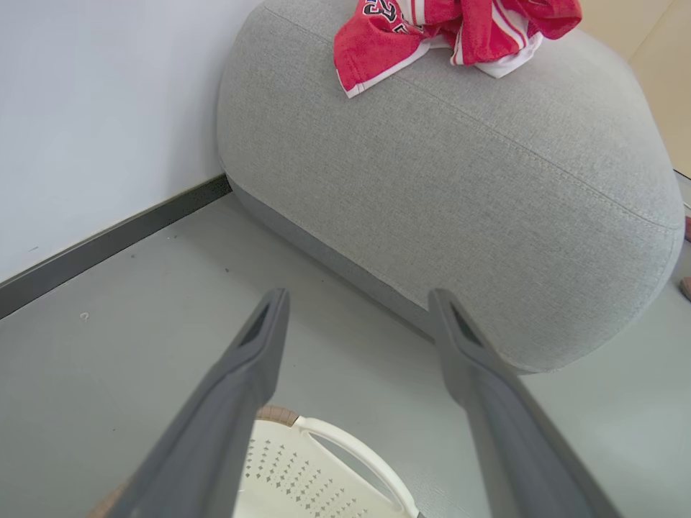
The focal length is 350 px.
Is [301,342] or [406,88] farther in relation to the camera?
[301,342]

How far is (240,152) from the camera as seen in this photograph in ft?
1.509

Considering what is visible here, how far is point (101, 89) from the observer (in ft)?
1.183

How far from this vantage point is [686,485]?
1.584 feet

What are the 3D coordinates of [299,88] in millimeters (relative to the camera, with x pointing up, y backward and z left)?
(180, -367, 47)

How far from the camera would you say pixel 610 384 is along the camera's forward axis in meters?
0.583

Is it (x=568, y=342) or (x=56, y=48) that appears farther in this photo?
(x=568, y=342)

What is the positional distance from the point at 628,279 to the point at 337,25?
375 millimetres

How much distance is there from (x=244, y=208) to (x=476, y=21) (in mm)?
436

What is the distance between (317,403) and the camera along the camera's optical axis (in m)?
0.433

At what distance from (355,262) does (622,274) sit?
0.944ft

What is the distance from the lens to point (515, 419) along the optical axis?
6.3 centimetres

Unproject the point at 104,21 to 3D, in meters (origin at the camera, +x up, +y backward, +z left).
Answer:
(0.221, -0.321, 0.224)

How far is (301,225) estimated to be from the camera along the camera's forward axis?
1.566 ft

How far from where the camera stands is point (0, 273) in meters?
0.389

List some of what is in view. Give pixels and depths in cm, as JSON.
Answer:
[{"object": "clothing", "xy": [453, 22], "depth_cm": 31.8}, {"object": "dark skirting", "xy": [86, 252], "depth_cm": 45.6}, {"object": "seat", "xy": [467, 187], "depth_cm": 32.8}, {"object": "white wall", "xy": [50, 107], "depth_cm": 33.1}]

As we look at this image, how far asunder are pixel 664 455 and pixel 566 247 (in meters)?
0.488
